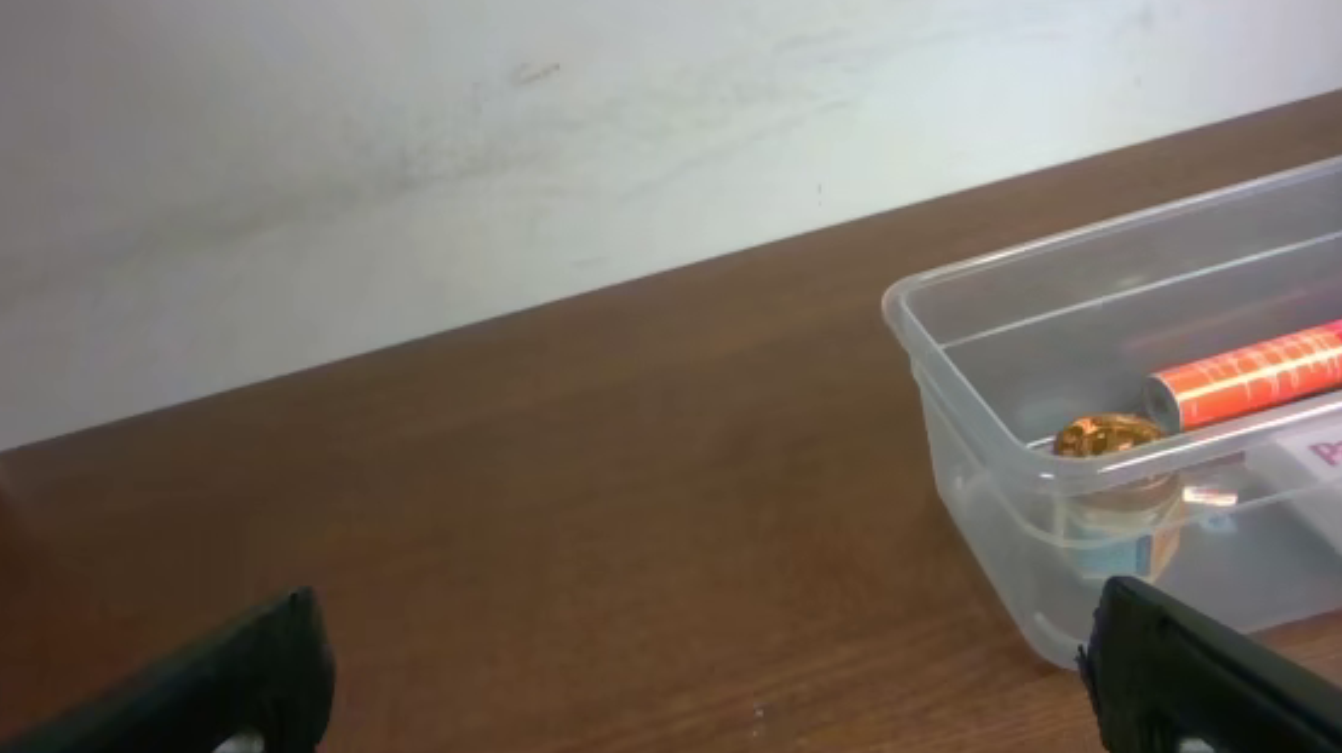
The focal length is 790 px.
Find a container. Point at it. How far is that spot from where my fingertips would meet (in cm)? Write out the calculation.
Where the fingertips would meet: at (709, 625), depth ≈ 9.5 cm
Container: at (1040, 328), depth ≈ 33.0 cm
Forward = object depth - fingertip depth = 33.0 - 9.5 = 23.5 cm
Right of the fingertips ≈ 13.7 cm
Down from the fingertips ≈ -4.2 cm
Total distance = √(forward² + right² + down²) = √(23.5² + 13.7² + (-4.2)²) = 27.5 cm
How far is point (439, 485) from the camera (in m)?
0.442
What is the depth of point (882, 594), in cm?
30.9
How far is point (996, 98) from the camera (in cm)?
59.9
